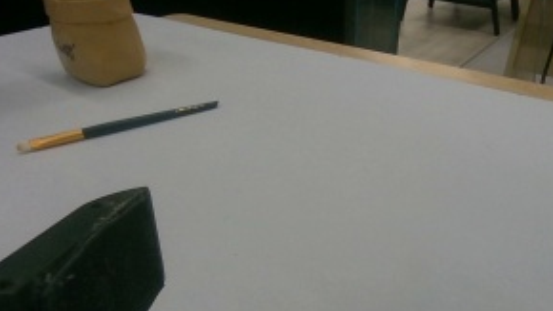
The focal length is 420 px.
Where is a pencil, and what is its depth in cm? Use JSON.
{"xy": [103, 130], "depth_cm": 32.0}
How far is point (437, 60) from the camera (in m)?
2.66
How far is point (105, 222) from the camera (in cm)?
7.0
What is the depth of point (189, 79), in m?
0.42
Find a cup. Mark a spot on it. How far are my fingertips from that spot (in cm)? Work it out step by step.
Where the fingertips would meet: pixel (369, 235), depth: about 11.2 cm
Cup: pixel (94, 29), depth: about 36.7 cm
Forward = object depth - fingertip depth = 36.7 - 11.2 = 25.5 cm
Right of the fingertips: about -22.6 cm
Down from the fingertips: about -16.9 cm
Distance = sqrt(forward^2 + right^2 + down^2) = sqrt(25.5^2 + (-22.6)^2 + (-16.9)^2) = 38.0 cm
